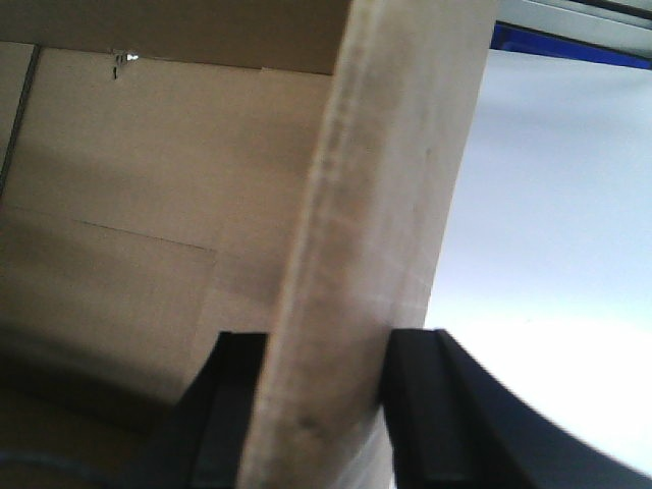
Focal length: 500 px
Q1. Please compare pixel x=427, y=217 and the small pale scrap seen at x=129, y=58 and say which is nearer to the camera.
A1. pixel x=427, y=217

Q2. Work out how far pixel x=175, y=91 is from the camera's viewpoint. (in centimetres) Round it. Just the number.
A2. 37

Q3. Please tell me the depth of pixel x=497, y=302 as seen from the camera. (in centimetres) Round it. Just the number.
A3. 52

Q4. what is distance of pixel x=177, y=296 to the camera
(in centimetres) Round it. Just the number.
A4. 35

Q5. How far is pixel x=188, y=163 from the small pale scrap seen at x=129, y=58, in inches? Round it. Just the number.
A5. 4

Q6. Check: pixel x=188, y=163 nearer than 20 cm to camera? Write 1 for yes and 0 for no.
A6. 0

